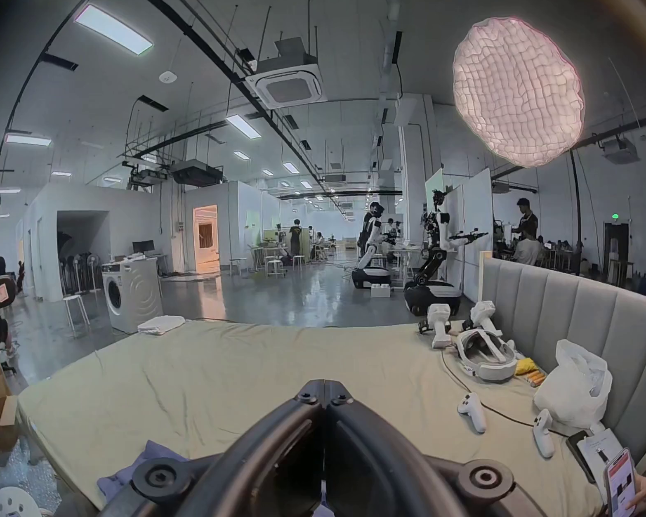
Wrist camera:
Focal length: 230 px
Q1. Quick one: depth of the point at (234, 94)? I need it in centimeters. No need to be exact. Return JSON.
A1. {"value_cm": 496}

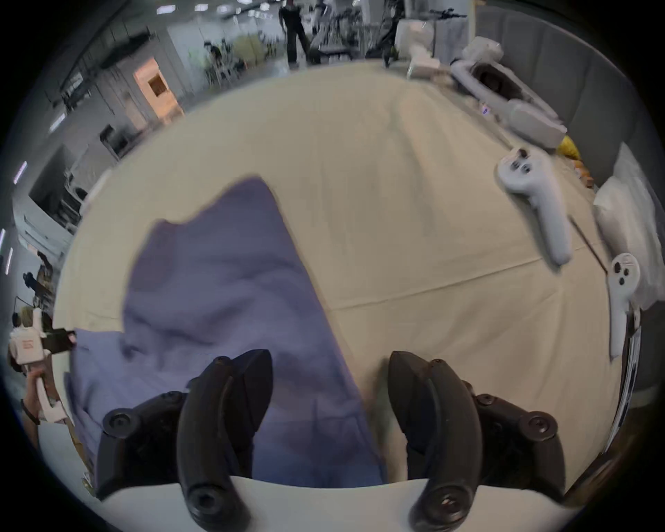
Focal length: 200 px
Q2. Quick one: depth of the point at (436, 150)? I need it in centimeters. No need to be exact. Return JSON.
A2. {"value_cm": 17}

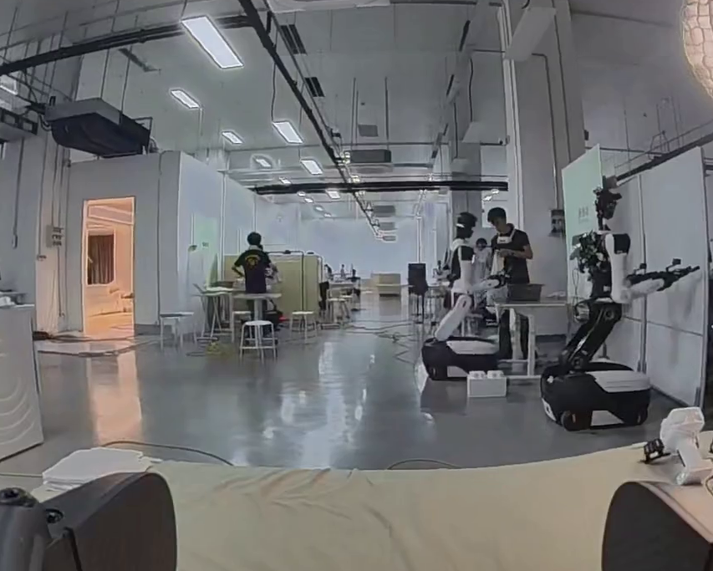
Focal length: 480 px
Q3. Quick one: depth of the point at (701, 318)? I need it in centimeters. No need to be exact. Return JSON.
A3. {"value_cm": 250}

